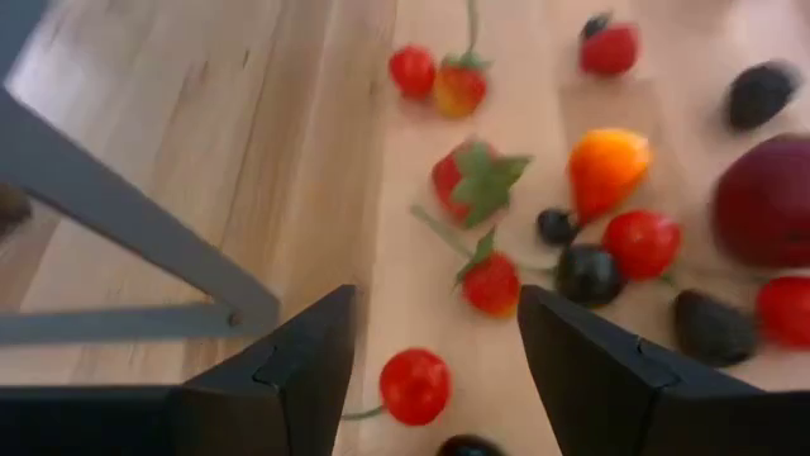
what's the forward distance to the thin green stem near (361, 417) from the fingertips along the tool axis
Report lengths in inches. Tell me briefly.
=> Something like 1 inch.
What's the planar correction from the current tool axis to the dark berry near (715, 329) in inches? Tell me briefly.
=> Roughly 4 inches right and 1 inch down.
How far laterally do the gripper fingers have to travel to be aligned with the thin green stem near (361, 417) in inches? Tell me briefly.
=> Best guess: 1 inch left.
How far from the tips of my gripper is the red round fruit near (414, 378) in inches? Answer in a sentence.
=> I'd put it at 2 inches.
